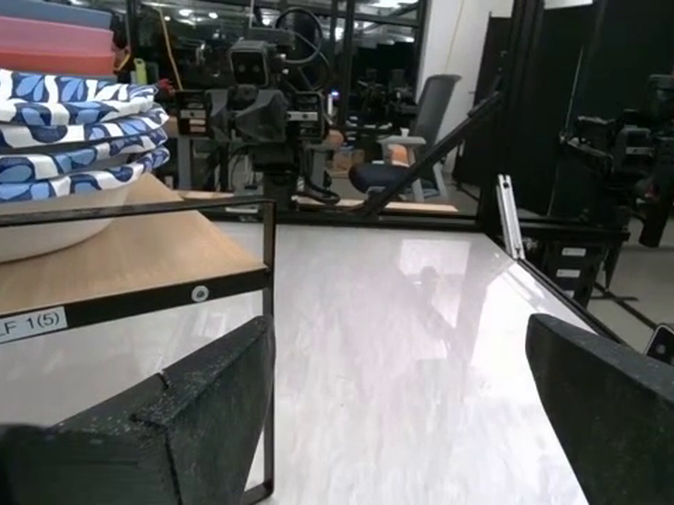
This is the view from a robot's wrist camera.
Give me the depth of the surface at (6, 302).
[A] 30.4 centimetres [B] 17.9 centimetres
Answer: [B] 17.9 centimetres
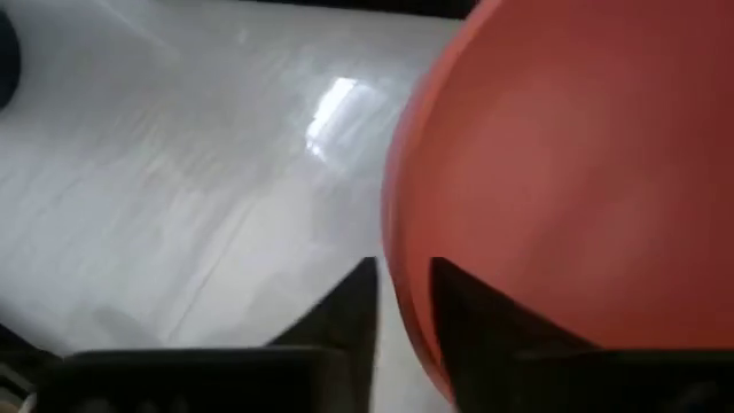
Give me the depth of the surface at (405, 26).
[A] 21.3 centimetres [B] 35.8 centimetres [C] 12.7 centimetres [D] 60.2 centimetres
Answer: [A] 21.3 centimetres
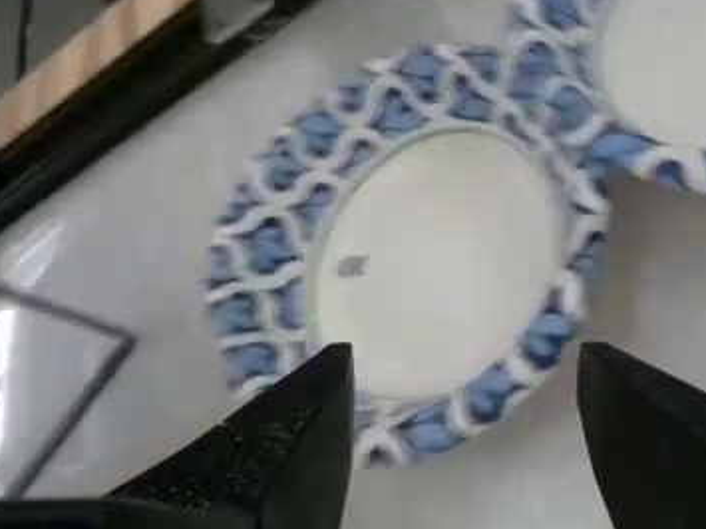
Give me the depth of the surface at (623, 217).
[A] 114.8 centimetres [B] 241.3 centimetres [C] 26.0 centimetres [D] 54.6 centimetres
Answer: [C] 26.0 centimetres
